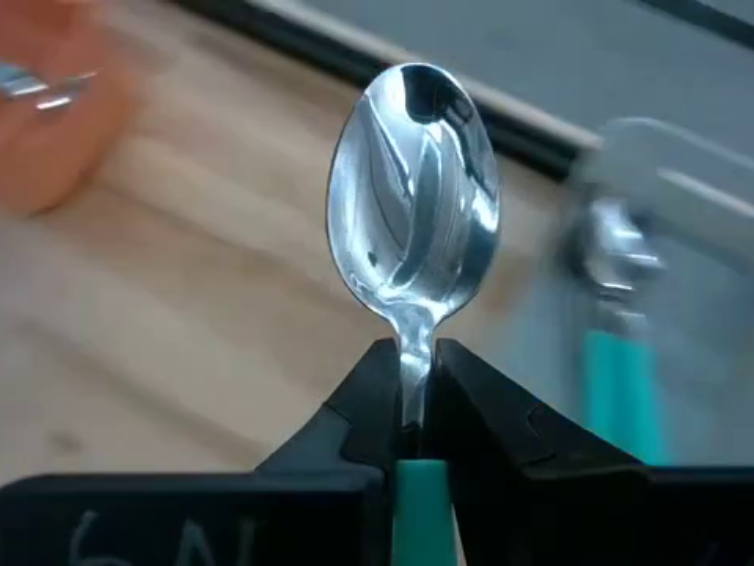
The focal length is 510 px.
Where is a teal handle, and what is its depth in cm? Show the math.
Position in the image: (622, 400)
Edges: (588, 403), (656, 393)
Size in the image = √((656 − 588)² + (403 − 393)²) = 69 px
True size ≈ 3.3 cm
Depth = focal length × true size / size in the image = 510 × 3.3 / 69 = 24.4 cm
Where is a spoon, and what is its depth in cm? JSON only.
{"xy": [413, 183], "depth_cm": 11.4}
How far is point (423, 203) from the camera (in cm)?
11.3
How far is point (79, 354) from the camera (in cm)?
29.9
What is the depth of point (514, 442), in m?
0.065
